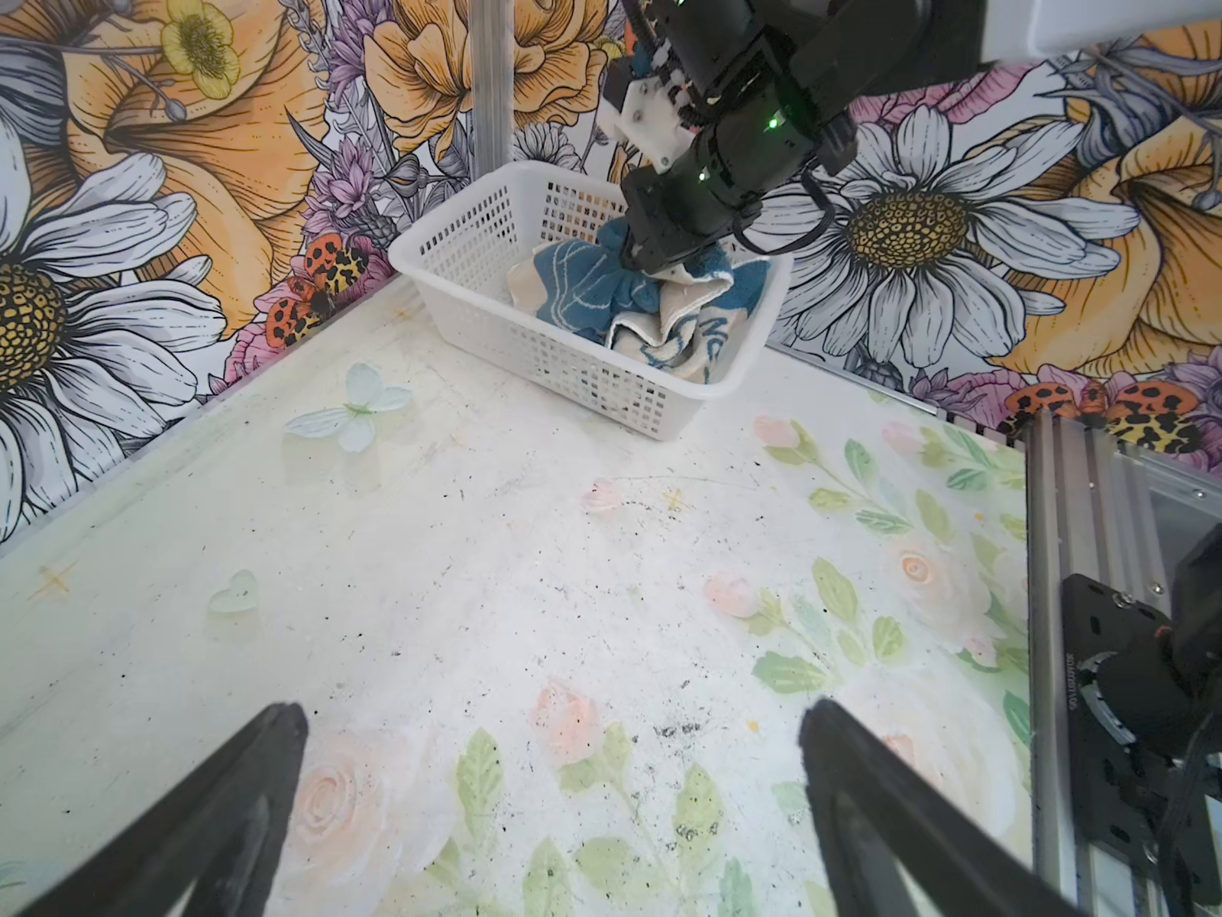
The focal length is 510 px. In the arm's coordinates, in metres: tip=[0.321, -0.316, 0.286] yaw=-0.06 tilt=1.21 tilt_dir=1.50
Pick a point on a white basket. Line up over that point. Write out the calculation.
White basket: pixel (473, 318)
Spot straight below the gripper: (532, 883)
Offset right in the picture ~ -0.064 m
Offset up in the picture ~ 0.390 m
Picture right, in the arm's axes = (cos(yaw), sin(yaw)) = (cos(-0.06), sin(-0.06)) = (0.998, -0.060)
Picture up, in the arm's axes = (-sin(yaw), cos(yaw)) = (0.060, 0.998)
Move = offset right * picture right + offset up * picture up = -0.064 * (0.998, -0.060) + 0.390 * (0.060, 0.998) = (-0.040, 0.393) m
Goal = tip + move = (0.321, -0.316) + (-0.040, 0.393) = (0.281, 0.077) m
Length of the move = sqrt((-0.040)**2 + 0.393**2) = 0.395 m
Lined up before moving (within 0.02 m)? 0.395 >= 0.02, so no
